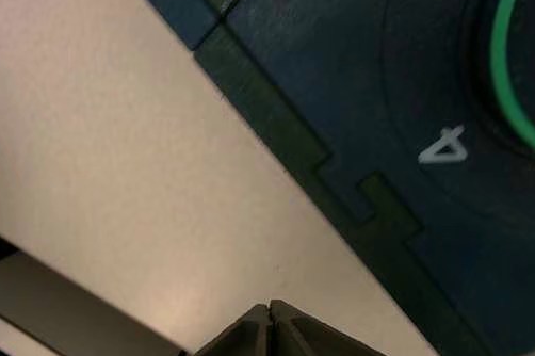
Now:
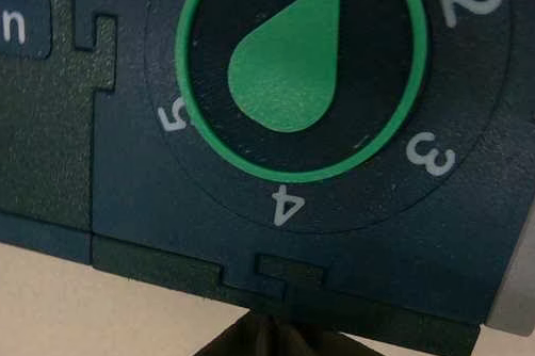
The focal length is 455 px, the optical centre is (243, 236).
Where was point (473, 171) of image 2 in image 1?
moved
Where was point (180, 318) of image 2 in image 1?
hidden
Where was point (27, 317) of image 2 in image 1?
[162, 147]
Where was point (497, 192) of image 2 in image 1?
moved
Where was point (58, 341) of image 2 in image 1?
[194, 184]
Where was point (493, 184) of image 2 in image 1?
moved
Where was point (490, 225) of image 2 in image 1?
moved
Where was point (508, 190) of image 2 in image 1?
moved
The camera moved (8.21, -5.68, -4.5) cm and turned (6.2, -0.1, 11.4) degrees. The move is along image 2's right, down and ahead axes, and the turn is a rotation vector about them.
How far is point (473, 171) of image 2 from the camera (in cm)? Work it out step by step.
Same point in image 1: it moved, so can't triangulate
Estimated depth ≈ 8.8 cm
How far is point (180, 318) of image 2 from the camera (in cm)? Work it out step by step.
Same point in image 1: hidden, so can't triangulate
Estimated depth ≈ 23.3 cm
